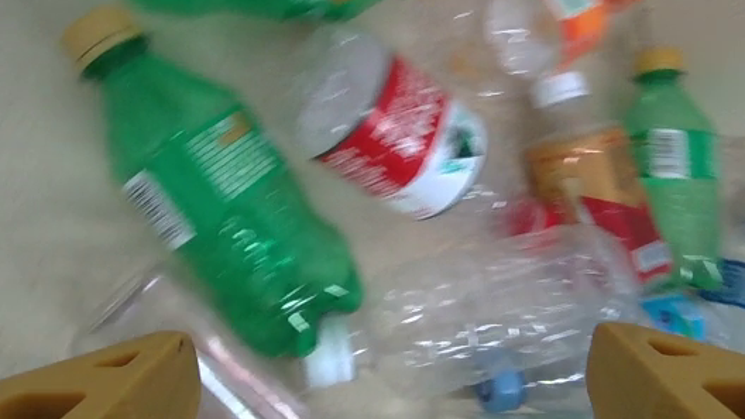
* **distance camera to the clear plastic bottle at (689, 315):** 12.6 in.
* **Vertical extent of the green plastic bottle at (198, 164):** 2.4 in.
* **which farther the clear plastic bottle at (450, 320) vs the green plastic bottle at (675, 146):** The green plastic bottle.
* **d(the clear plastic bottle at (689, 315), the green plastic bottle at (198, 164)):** 11.3 in.
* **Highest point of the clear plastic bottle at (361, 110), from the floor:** 3.0 in.
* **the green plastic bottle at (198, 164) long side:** 6.0 in.
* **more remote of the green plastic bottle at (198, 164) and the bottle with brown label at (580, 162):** The bottle with brown label.
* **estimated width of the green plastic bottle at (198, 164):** 2.1 in.
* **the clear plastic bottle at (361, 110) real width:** 2.3 in.
